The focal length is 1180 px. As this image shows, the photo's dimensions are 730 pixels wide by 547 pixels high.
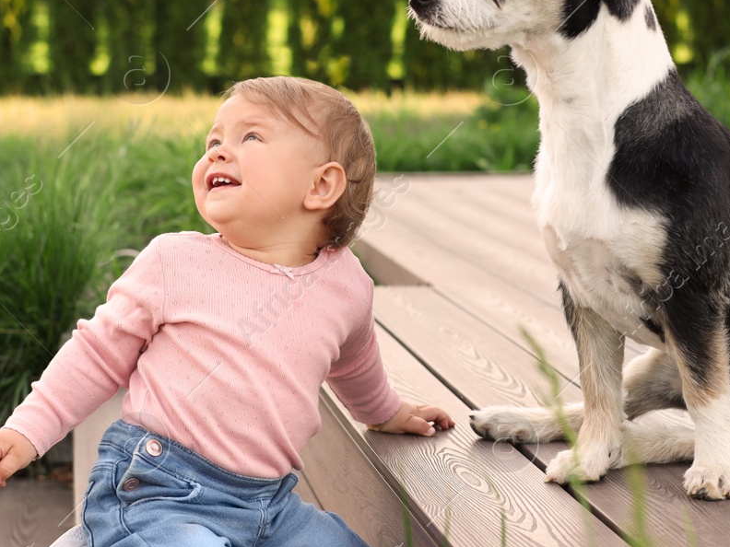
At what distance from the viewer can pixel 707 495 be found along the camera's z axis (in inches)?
80.6

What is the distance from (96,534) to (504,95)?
689 cm

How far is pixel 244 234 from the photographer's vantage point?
6.95 ft

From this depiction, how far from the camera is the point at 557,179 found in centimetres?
209

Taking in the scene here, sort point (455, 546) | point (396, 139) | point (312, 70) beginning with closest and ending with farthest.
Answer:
point (455, 546) → point (396, 139) → point (312, 70)

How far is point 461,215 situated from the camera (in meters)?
5.17

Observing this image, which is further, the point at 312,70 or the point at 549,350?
the point at 312,70

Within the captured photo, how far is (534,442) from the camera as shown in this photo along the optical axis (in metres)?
2.43

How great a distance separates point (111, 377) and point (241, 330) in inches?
10.1

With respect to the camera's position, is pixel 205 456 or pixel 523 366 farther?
pixel 523 366

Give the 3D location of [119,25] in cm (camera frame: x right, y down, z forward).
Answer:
(-261, -263, 1235)

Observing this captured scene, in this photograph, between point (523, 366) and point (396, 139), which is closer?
point (523, 366)

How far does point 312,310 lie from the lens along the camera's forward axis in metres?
2.12

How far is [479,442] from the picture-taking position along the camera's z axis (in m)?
2.41

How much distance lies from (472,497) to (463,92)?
10.5 meters

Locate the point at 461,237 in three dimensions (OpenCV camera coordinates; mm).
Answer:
(381, -145, 4675)

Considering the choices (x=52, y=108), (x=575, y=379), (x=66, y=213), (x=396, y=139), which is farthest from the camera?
(x=52, y=108)

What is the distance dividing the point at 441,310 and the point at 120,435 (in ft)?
5.28

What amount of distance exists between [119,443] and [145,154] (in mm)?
3828

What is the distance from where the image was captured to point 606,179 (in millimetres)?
2013

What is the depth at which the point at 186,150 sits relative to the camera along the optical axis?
559cm

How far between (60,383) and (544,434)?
981mm

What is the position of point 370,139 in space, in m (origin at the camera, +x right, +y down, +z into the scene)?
(0.01, -0.25, 2.18)
